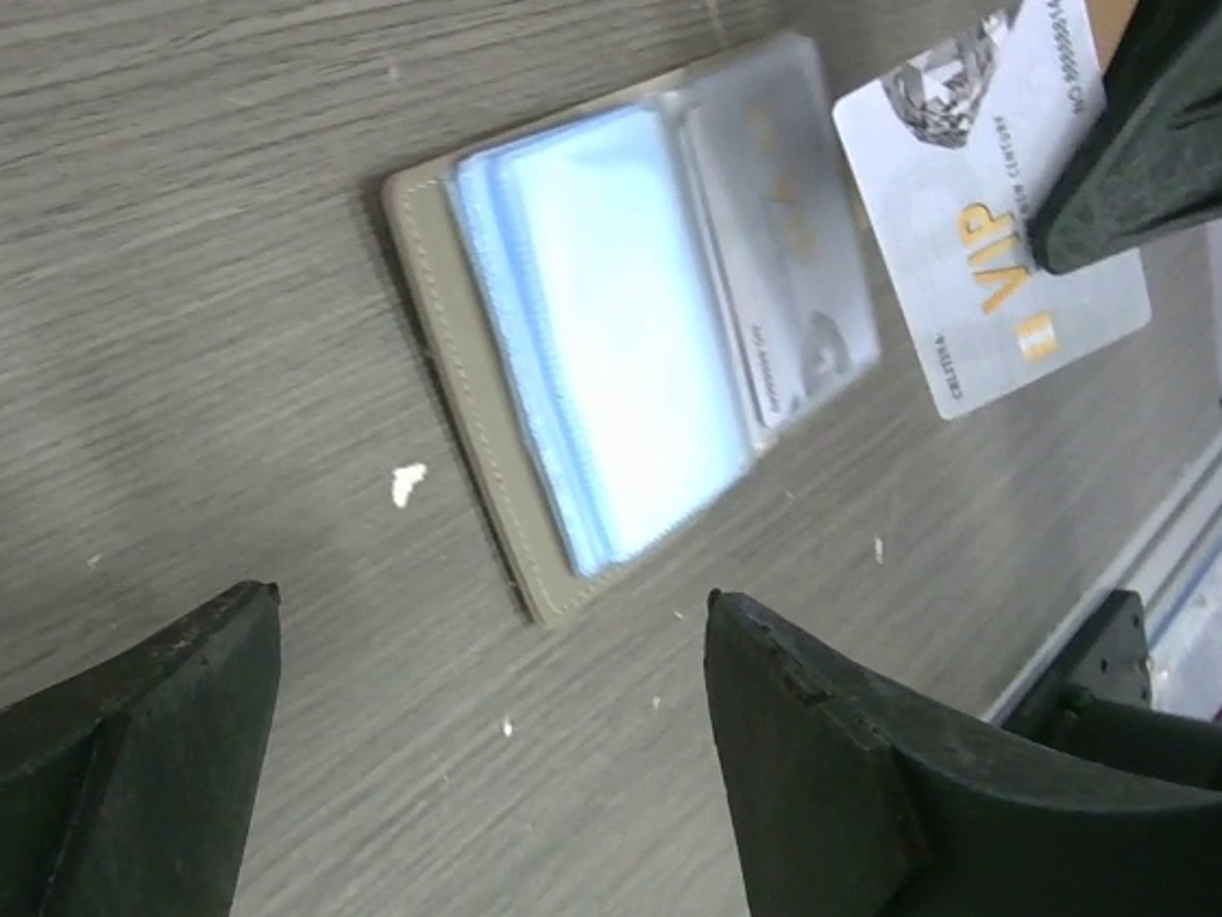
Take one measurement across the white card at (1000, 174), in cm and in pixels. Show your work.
Real span: about 8.0 cm
Opposite edges: (953, 41), (1067, 363)
Span in pixels = sqrt((1067 - 953)^2 + (363 - 41)^2) = 342 px
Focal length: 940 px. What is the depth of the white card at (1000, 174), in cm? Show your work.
Distance = focal length * real span / span in pixels = 940 * 8.0 / 342 = 22.0 cm
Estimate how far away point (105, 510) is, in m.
0.158
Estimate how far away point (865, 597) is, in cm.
30.6
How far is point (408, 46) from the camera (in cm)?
19.0
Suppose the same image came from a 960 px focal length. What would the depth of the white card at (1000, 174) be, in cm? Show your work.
Distance = focal length * real span / span in pixels = 960 * 8.0 / 342 = 22.5 cm
